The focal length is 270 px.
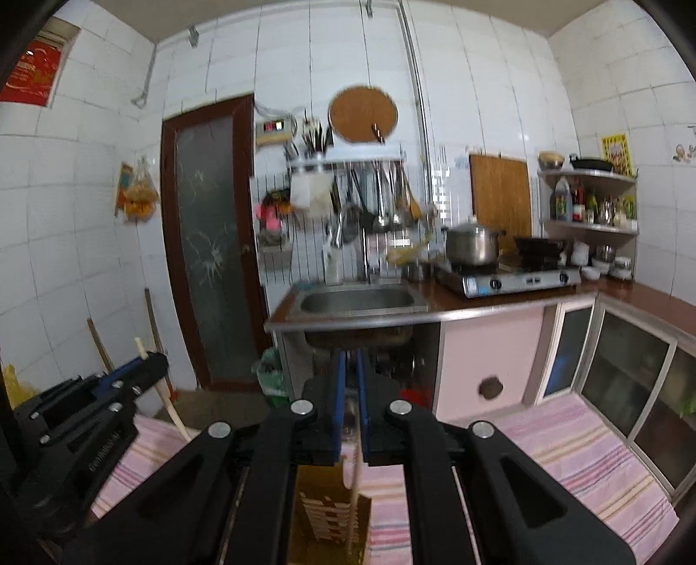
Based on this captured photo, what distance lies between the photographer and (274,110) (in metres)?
1.211

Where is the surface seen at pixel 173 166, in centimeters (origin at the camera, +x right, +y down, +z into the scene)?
(-107.7, -73.3, 127.3)

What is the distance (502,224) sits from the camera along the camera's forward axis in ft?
4.464

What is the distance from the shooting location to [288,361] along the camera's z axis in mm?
965

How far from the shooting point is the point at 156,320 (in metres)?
1.502

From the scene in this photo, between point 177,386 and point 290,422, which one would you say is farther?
point 177,386

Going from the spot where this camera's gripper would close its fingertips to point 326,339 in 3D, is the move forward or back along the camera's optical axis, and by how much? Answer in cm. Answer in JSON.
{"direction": "forward", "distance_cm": 87.0}

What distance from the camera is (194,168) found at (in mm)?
1297

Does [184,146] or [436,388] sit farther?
[184,146]

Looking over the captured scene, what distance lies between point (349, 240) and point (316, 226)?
0.199m

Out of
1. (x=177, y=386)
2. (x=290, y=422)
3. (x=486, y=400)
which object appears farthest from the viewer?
(x=177, y=386)

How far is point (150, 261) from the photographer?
1406 millimetres

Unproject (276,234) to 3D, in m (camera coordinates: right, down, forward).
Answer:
(-0.348, -0.249, 1.244)

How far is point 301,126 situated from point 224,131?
1.552 ft

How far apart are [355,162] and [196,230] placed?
0.993m

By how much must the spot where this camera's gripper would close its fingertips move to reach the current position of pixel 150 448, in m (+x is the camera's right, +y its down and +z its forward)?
(-0.340, 0.243, 0.170)

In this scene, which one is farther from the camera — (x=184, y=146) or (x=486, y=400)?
(x=184, y=146)

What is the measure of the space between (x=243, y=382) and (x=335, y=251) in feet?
3.585

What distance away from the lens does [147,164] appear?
48.63 inches

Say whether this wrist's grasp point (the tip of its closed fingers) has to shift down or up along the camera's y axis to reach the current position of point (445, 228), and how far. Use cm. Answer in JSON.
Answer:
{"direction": "up", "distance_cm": 29.6}

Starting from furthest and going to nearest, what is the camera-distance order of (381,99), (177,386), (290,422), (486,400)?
(177,386) → (381,99) → (486,400) → (290,422)

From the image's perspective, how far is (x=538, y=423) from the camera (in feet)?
1.025

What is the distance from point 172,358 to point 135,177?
125.5 cm

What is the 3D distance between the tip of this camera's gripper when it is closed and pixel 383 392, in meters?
0.041

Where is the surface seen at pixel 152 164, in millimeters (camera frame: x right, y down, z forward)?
(-1260, -777, 1241)

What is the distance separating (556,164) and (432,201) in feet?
3.028

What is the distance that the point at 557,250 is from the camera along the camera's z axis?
1000mm
